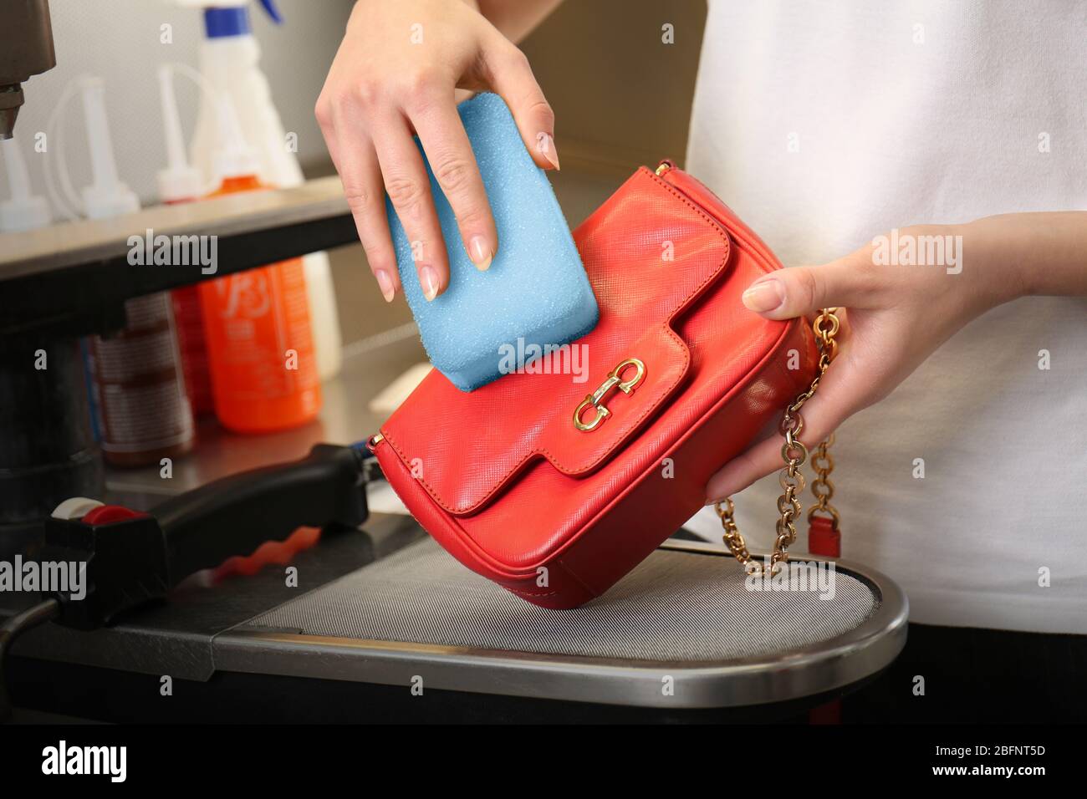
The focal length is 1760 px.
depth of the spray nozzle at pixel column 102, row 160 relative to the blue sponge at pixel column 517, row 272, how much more 14.4 inches
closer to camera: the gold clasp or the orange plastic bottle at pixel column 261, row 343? The gold clasp
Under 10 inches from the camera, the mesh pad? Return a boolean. False
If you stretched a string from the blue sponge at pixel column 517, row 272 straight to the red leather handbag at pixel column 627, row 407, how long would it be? 2.9 inches
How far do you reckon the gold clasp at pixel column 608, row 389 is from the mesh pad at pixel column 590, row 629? 4.1 inches
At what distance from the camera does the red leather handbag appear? 28.5 inches
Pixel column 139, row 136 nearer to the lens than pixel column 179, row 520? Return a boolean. False
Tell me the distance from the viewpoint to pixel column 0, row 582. 33.0 inches
